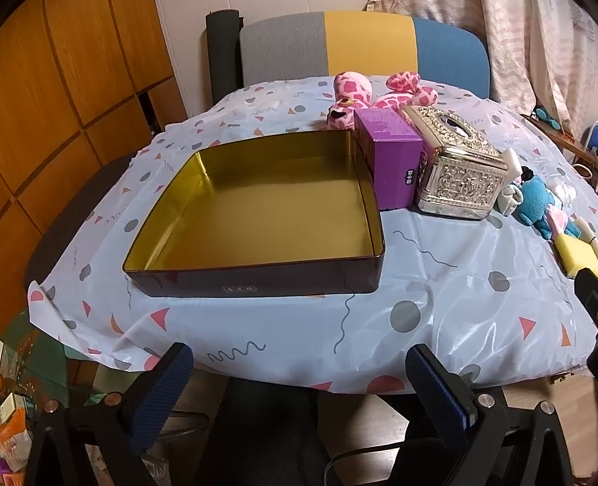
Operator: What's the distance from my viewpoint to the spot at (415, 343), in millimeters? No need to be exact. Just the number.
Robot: 202
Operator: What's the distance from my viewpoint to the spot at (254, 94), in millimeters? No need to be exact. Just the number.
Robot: 778
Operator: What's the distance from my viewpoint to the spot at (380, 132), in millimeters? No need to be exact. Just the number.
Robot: 266
